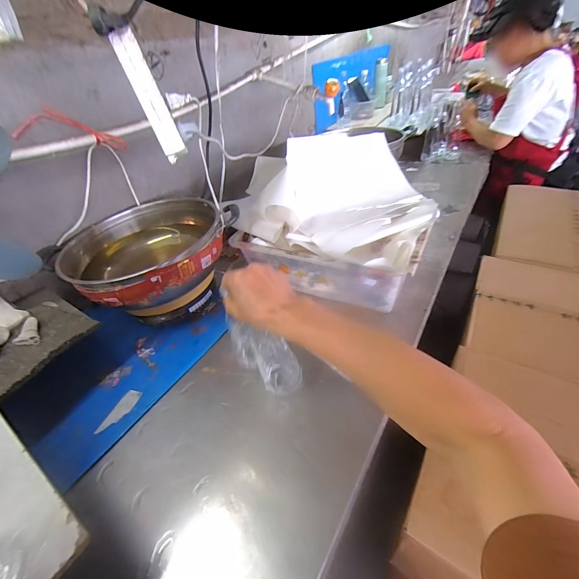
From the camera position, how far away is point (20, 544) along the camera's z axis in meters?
0.288

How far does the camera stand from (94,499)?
415 millimetres

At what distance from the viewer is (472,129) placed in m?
1.353

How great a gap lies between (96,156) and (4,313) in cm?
38.8

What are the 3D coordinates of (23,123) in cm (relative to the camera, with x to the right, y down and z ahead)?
(-53.4, -33.2, 58.4)

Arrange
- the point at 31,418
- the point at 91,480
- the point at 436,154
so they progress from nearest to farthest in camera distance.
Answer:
the point at 91,480 → the point at 31,418 → the point at 436,154

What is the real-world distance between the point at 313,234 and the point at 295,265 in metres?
0.080

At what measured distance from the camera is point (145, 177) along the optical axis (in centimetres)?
81.0

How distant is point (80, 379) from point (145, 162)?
22.56 inches

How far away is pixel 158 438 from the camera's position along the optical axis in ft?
1.566

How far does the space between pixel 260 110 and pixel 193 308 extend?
2.762 ft

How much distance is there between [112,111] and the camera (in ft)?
2.212

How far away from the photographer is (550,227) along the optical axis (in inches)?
35.70

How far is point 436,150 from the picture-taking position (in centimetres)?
134.3

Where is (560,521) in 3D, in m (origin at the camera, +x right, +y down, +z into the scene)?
(0.150, 0.129, 0.161)

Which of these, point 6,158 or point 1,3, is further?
point 6,158

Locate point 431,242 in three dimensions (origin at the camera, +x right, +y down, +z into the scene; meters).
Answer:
(0.392, -0.129, 0.802)

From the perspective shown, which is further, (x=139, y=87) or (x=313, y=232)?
(x=313, y=232)

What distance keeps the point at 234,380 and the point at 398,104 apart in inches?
59.27

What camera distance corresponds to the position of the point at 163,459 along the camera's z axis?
45.4cm

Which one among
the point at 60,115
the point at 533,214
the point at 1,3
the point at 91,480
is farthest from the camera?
the point at 533,214

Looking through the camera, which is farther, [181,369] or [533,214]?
[533,214]

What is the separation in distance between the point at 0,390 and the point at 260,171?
774 millimetres
